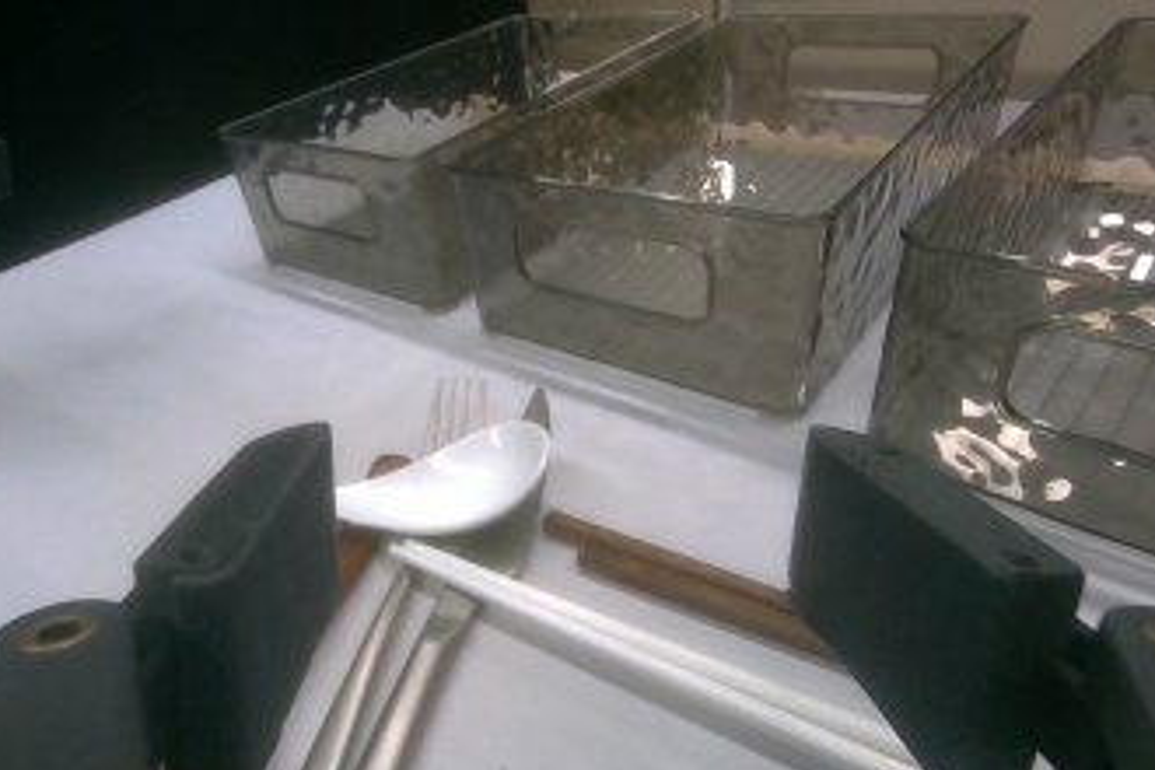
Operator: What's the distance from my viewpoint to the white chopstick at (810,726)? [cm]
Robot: Around 18.1 cm.
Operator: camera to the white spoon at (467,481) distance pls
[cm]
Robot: Around 24.3 cm.
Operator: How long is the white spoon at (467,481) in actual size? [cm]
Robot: Around 6.5 cm.
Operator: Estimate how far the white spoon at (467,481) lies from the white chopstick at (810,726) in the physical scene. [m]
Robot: Around 0.118 m.
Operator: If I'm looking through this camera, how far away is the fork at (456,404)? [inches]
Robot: Around 12.2 in.
